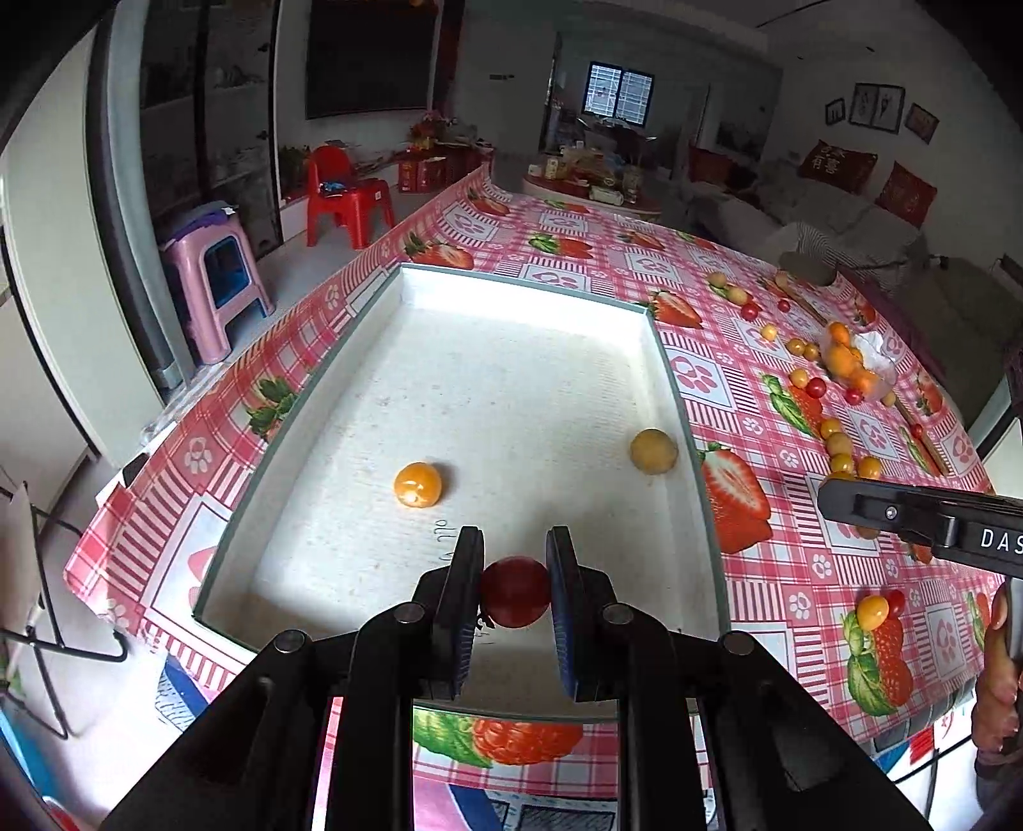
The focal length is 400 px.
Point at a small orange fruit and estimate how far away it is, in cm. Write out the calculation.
Position in the image: (417, 486)
Opposite edges: (404, 505), (435, 465)
Apparent size = √((435 − 404)² + (505 − 465)²) = 51 px
Physical size ≈ 2.4 cm
Distance from the camera = focal length × physical size / apparent size = 400 × 2.4 / 51 = 18.8 cm
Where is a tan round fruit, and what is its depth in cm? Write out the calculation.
Position in the image: (653, 451)
Opposite edges: (642, 473), (664, 432)
Apparent size = √((664 − 642)² + (473 − 432)²) = 47 px
Physical size ≈ 2.6 cm
Distance from the camera = focal length × physical size / apparent size = 400 × 2.6 / 47 = 22.1 cm
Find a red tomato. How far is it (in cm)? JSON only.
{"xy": [515, 589], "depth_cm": 10.7}
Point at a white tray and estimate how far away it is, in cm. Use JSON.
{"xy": [513, 395], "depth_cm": 25.1}
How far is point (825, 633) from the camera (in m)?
0.158
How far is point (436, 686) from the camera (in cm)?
6.6
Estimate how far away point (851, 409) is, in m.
0.328
